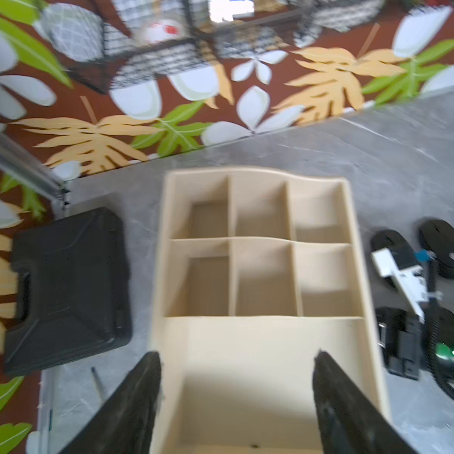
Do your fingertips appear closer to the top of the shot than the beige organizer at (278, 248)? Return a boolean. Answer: False
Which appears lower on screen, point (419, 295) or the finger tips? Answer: The finger tips
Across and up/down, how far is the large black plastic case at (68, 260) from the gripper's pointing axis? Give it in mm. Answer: left by 285; down by 162
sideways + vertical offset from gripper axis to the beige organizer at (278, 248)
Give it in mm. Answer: right by 39; down by 32
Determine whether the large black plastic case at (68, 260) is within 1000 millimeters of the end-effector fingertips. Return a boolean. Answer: True
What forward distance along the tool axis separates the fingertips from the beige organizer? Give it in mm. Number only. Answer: 131
